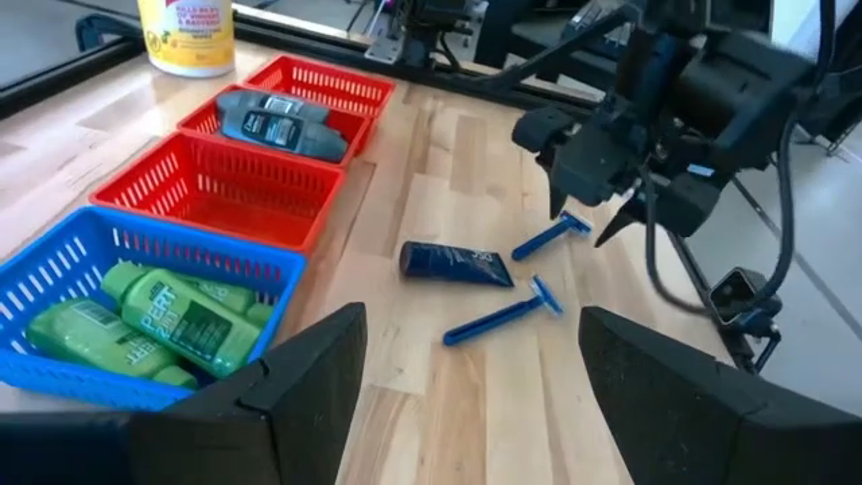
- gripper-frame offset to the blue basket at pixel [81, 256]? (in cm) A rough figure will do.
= left: 25, then down: 5, then forward: 17
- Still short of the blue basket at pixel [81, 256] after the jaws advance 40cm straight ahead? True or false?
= false
